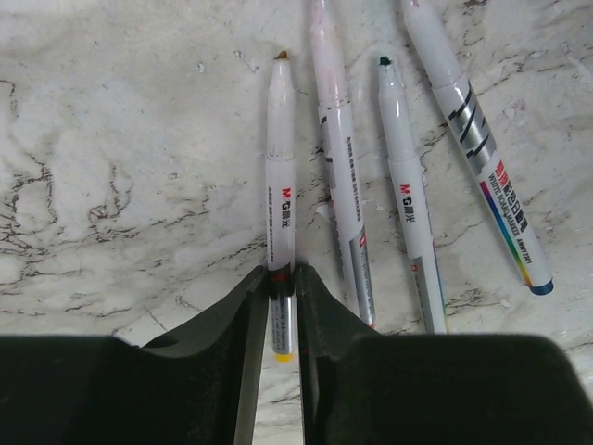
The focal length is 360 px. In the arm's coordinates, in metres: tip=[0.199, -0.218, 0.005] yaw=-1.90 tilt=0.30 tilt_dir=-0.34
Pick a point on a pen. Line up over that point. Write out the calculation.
Pen: at (451, 88)
Spot straight below the gripper: (282, 272)
Error right in the image ≈ 0.050 m
Error up in the image ≈ 0.074 m
Image right, in the arm's axes = (cos(yaw), sin(yaw)) = (cos(-1.90), sin(-1.90)) = (-0.323, -0.946)
Image up, in the arm's axes = (-sin(yaw), cos(yaw)) = (0.946, -0.323)
Move = error right × image right + error up × image up = 0.050 × (-0.323, -0.946) + 0.074 × (0.946, -0.323) = (0.054, -0.071) m
Goal = tip + move = (0.199, -0.218) + (0.054, -0.071) = (0.253, -0.289) m
Distance to move = √(0.054² + (-0.071)²) = 0.089 m
Already lined up (within 0.02 m)? 0.089 ≥ 0.02, so no
